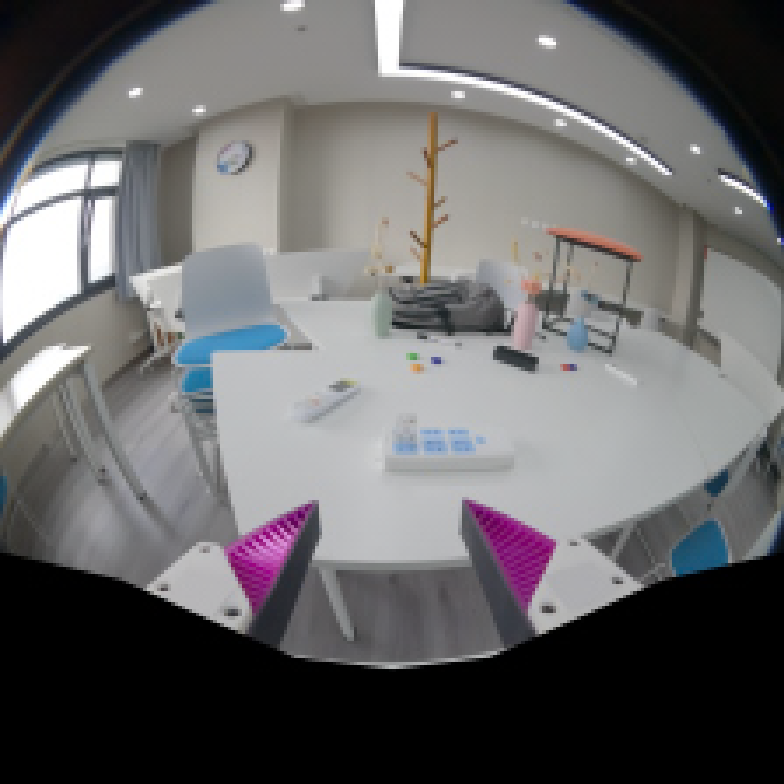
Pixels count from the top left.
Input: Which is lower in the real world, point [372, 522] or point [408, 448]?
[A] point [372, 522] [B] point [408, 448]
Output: A
